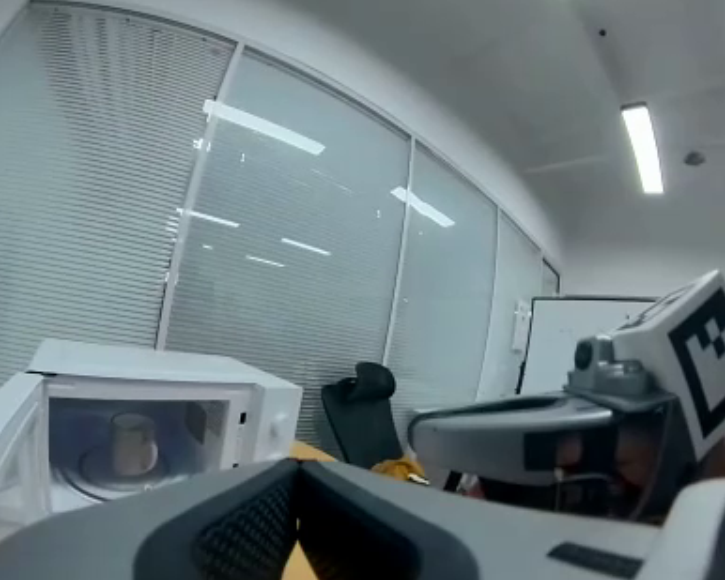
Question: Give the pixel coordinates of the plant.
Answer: I can't see the plant here.

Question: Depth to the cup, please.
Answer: 31.8 centimeters

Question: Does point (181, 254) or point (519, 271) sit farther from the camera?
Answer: Point (519, 271)

